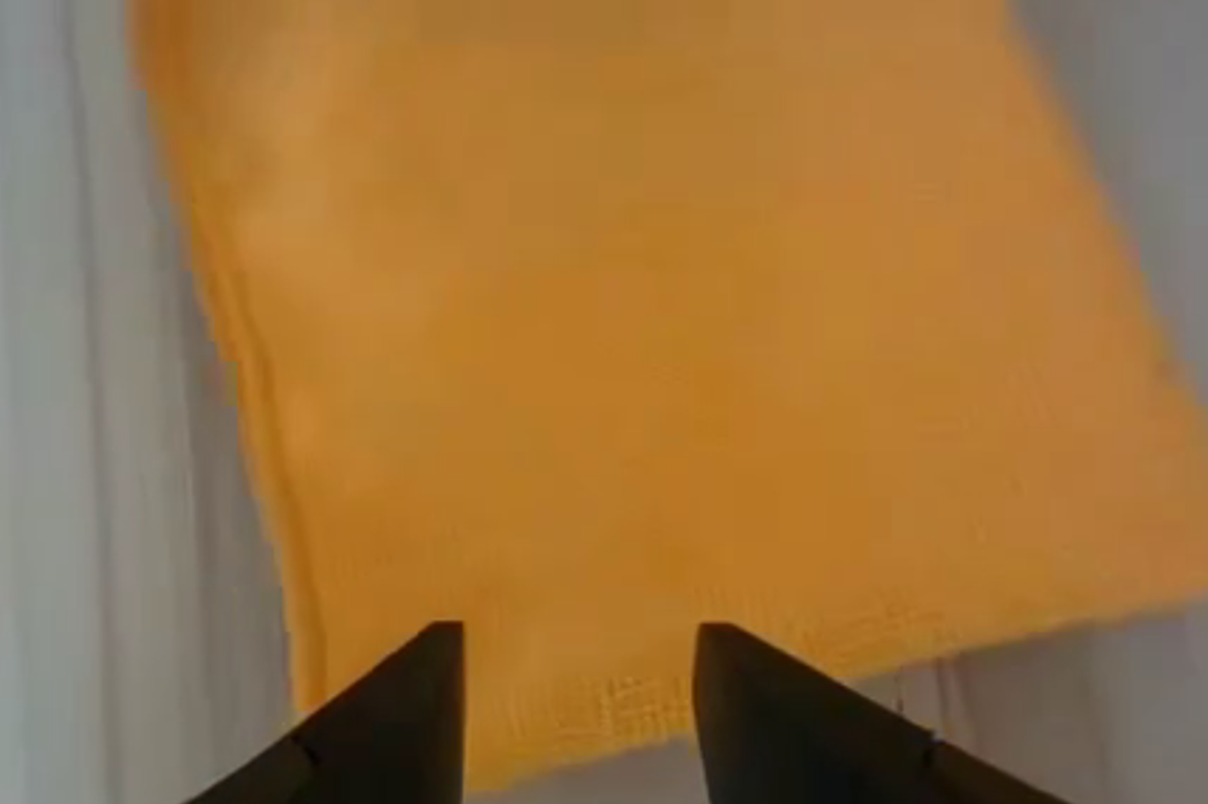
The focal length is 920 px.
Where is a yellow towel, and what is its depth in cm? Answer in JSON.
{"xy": [692, 348], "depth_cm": 16.1}
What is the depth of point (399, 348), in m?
0.172
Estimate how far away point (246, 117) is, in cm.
18.6
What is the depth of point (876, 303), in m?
0.155
